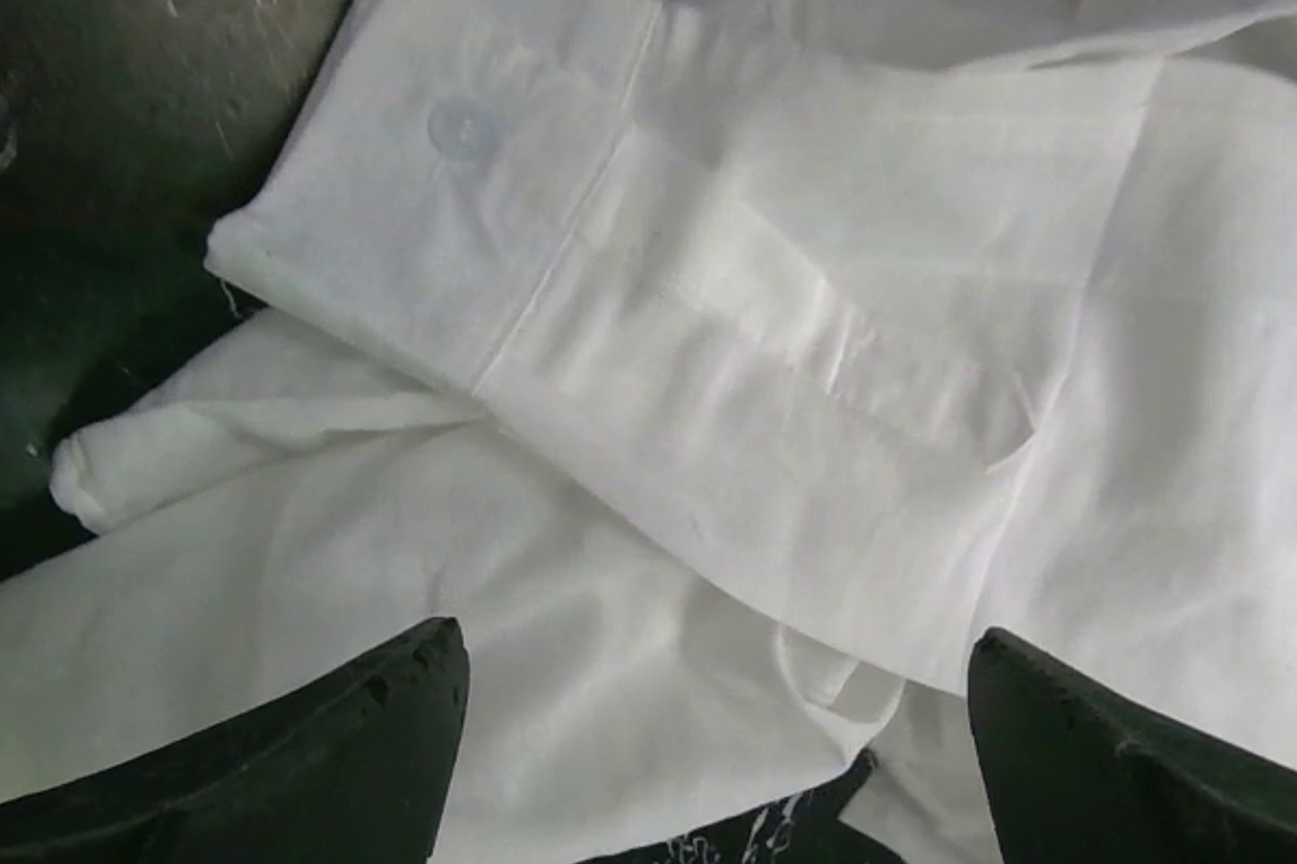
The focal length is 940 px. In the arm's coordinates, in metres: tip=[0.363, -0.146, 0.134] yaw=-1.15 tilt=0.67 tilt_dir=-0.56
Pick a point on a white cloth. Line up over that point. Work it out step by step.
White cloth: at (862, 325)
Where the gripper would land: (522, 459)
Error right in the image ≈ 0.076 m
Error up in the image ≈ 0.024 m
Image right, in the arm's axes = (cos(yaw), sin(yaw)) = (cos(-1.15), sin(-1.15)) = (0.408, -0.913)
Image up, in the arm's axes = (-sin(yaw), cos(yaw)) = (0.913, 0.408)
Move = error right · image right + error up · image up = 0.076 · (0.408, -0.913) + 0.024 · (0.913, 0.408) = (0.053, -0.060) m
Target = tip + move = (0.363, -0.146) + (0.053, -0.060) = (0.416, -0.206) m
Length of the move = √(0.053² + (-0.060)²) = 0.080 m
Already lined up (within 0.02 m)? 0.080 ≥ 0.02, so no
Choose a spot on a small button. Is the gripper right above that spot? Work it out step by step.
Small button: at (460, 131)
Where the gripper would land: (522, 459)
Error right in the image ≈ 0.007 m, after correcting for the viewing angle (in raw pixels, the point is left of the landing spot)
Error up in the image ≈ 0.064 m
Image right, in the arm's axes = (cos(yaw), sin(yaw)) = (cos(-1.15), sin(-1.15)) = (0.408, -0.913)
Image up, in the arm's axes = (-sin(yaw), cos(yaw)) = (0.913, 0.408)
Move = error right · image right + error up · image up = 0.007 · (0.408, -0.913) + 0.064 · (0.913, 0.408) = (0.061, 0.020) m
Target = tip + move = (0.363, -0.146) + (0.061, 0.020) = (0.424, -0.126) m
Length of the move = √(0.061² + 0.020²) = 0.064 m
Lined up (within 0.02 m)? 0.064 ≥ 0.02, so no
